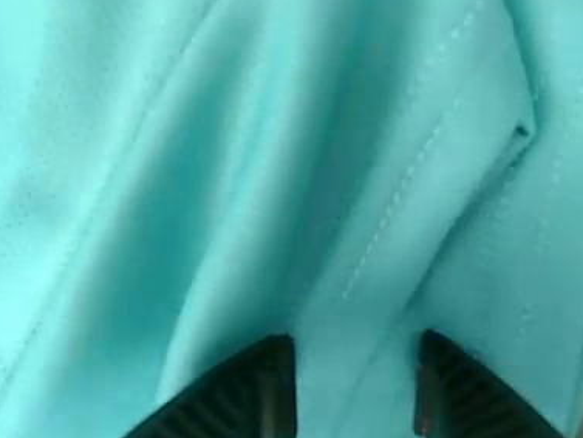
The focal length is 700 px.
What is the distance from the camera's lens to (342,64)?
0.358 feet

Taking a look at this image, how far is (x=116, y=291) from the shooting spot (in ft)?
0.401

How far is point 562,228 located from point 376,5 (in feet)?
0.150

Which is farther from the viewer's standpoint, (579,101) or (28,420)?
(28,420)

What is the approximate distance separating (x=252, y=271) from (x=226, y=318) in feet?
0.033

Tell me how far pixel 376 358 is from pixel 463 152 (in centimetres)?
4.0

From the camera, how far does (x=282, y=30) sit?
0.107 meters

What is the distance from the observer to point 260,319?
124 millimetres

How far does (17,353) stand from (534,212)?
92 millimetres

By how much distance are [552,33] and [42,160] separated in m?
0.084

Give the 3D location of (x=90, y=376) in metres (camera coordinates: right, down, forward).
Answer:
(-0.035, 0.028, 0.125)

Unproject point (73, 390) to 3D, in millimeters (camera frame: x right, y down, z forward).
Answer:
(-38, 30, 125)

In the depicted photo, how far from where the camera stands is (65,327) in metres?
0.122

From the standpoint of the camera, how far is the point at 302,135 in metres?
0.112

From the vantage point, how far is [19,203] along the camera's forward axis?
122 mm

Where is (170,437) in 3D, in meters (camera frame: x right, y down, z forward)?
(-0.017, 0.032, 0.101)

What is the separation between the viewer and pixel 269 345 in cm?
12.3

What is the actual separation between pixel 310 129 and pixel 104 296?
0.150 feet

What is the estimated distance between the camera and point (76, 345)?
123mm
